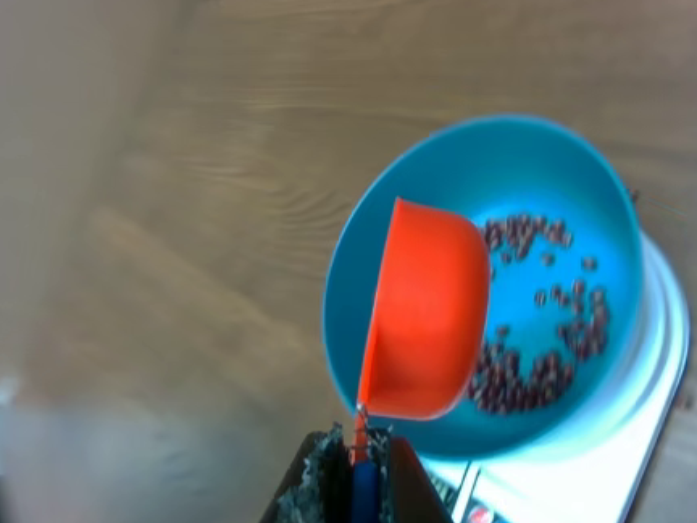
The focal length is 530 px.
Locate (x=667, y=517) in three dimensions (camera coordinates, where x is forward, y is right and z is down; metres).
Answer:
(0.240, 0.153, 0.123)

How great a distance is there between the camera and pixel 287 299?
0.478 meters

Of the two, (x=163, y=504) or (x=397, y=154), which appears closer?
(x=397, y=154)

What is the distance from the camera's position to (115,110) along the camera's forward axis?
85.5 centimetres

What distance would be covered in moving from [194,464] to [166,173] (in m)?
0.413

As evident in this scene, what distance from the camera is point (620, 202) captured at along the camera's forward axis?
205 millimetres

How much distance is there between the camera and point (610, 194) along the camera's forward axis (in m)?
0.216

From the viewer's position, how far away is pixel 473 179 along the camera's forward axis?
295mm

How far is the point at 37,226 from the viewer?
836 mm

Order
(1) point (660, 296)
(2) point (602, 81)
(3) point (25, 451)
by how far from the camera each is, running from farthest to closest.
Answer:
(3) point (25, 451), (2) point (602, 81), (1) point (660, 296)

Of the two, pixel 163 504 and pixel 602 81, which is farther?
pixel 163 504

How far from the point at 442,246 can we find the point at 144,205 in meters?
0.697

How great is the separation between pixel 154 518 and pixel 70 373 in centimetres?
31.5

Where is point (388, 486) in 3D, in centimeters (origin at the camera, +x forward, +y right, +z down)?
(7.1, 0.5, 3.1)

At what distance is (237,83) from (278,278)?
323 mm

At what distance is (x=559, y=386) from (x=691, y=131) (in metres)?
0.171

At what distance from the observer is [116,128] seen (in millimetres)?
865

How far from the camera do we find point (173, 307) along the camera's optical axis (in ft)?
1.993

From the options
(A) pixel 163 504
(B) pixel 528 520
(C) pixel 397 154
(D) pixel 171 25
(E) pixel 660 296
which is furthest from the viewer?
(D) pixel 171 25

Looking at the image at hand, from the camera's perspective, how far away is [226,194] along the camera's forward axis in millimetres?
614

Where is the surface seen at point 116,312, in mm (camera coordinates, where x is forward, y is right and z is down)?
(700, -304, 67)

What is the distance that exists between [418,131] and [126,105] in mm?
610

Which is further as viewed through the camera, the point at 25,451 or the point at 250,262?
the point at 25,451
